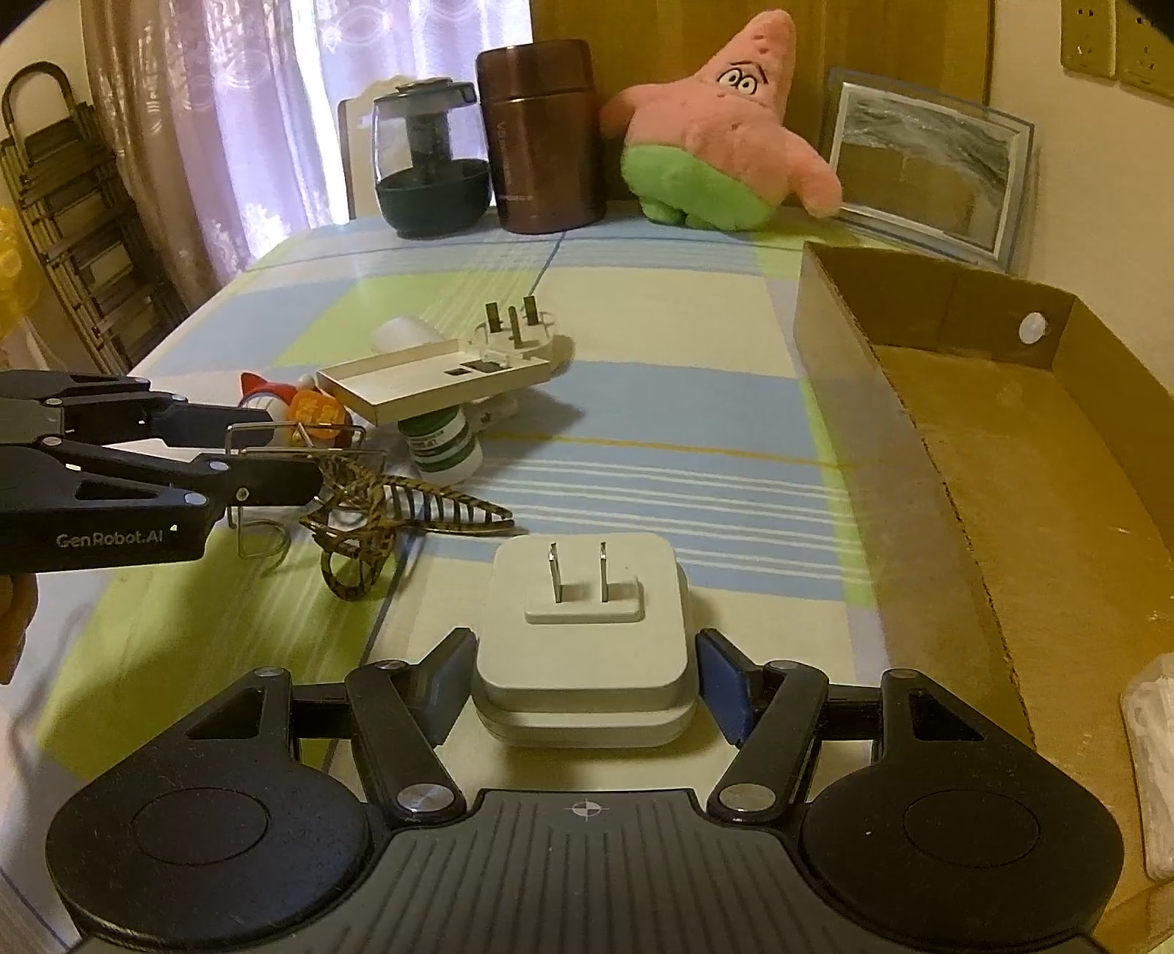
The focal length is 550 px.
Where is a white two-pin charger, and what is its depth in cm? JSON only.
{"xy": [588, 638], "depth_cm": 12.8}
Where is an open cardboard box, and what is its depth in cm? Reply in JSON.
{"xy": [1028, 455], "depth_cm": 22.6}
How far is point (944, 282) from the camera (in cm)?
26.2
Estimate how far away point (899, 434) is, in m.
0.156
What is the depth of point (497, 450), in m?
0.258
